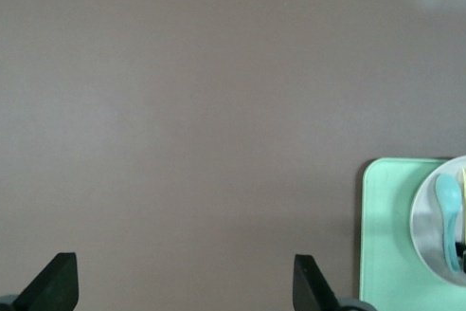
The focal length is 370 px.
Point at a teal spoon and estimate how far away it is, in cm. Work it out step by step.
Position in the image: (448, 192)
Opposite edges: (446, 174), (459, 271)
Size in pixels = √((459 − 446)² + (271 − 174)²) = 98 px
True size ≈ 14.7 cm
Depth = focal length × true size / size in pixels = 370 × 14.7 / 98 = 55.5 cm
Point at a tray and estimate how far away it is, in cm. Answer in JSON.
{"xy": [406, 292], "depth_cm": 55.9}
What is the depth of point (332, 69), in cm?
57.2
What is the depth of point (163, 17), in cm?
56.4
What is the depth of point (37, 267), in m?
0.540
